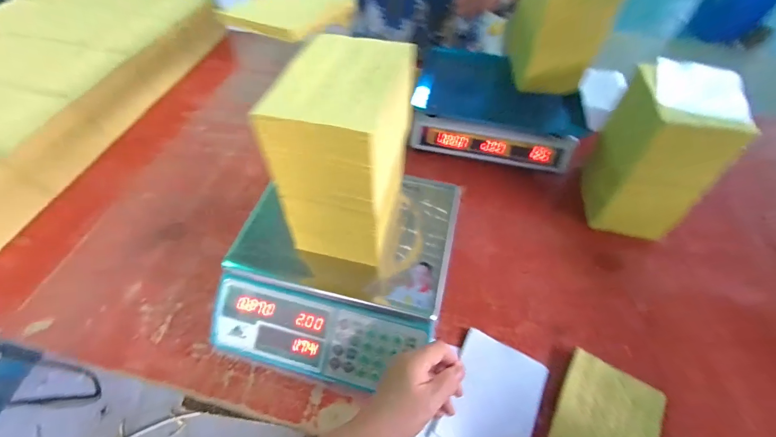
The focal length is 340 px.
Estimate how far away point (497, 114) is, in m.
0.662
